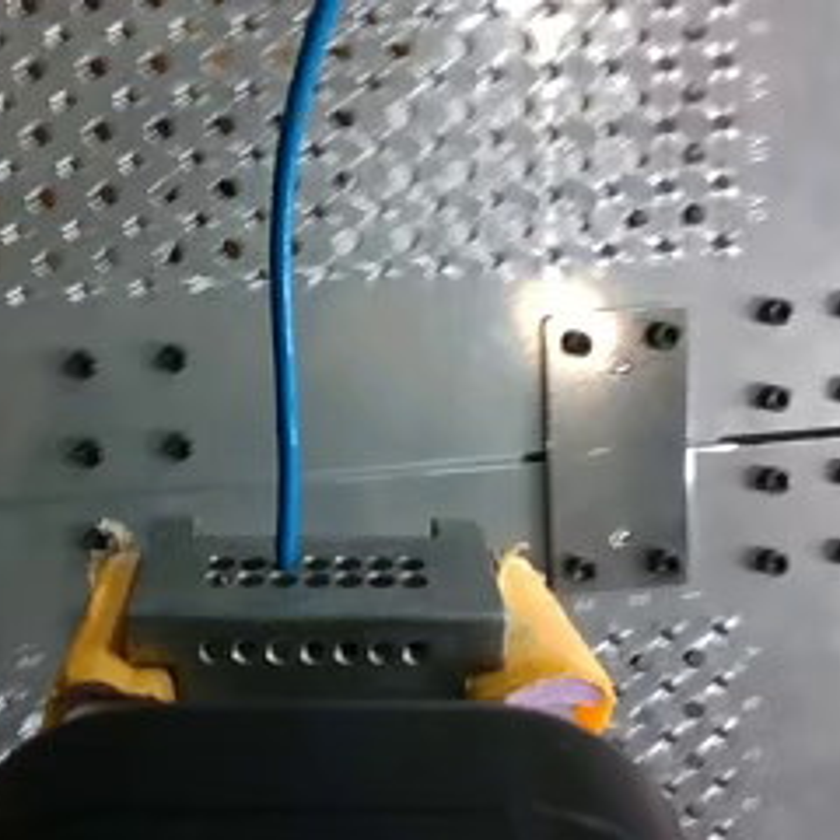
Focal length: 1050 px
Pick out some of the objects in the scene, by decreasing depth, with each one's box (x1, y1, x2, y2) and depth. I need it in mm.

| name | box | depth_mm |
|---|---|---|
| black screw | [749, 546, 791, 578] | 380 |
| black screw | [749, 466, 791, 494] | 377 |
| black screw | [752, 385, 791, 413] | 374 |
| black screw | [648, 546, 682, 578] | 373 |
| black screw | [752, 298, 794, 326] | 369 |
| black screw | [644, 322, 682, 350] | 361 |
| black screw | [158, 430, 196, 462] | 359 |
| black screw | [66, 438, 105, 469] | 358 |
| black screw | [154, 343, 189, 374] | 355 |
| black screw | [63, 350, 98, 382] | 352 |

